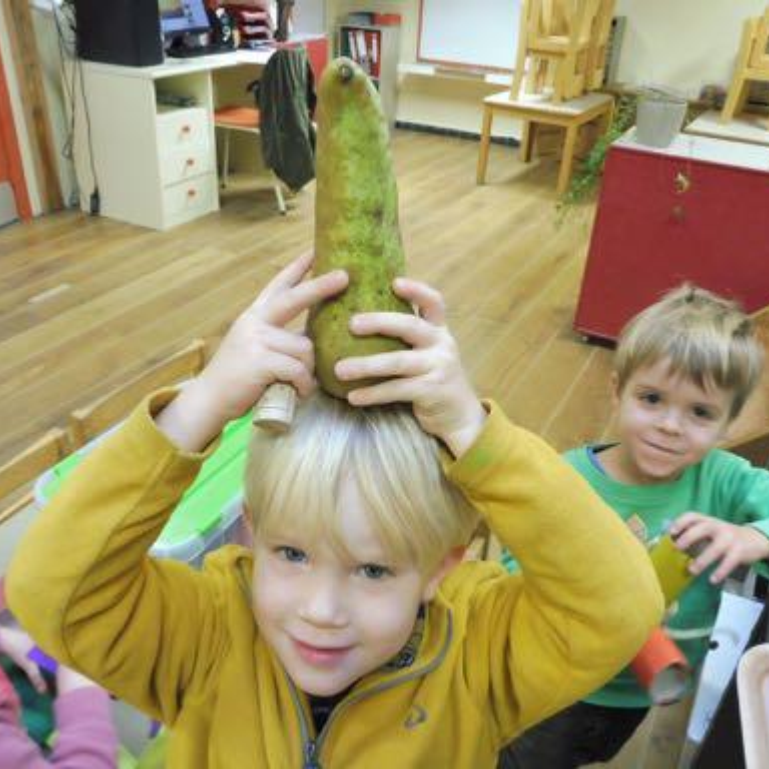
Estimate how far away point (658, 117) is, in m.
3.084
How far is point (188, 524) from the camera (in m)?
1.366
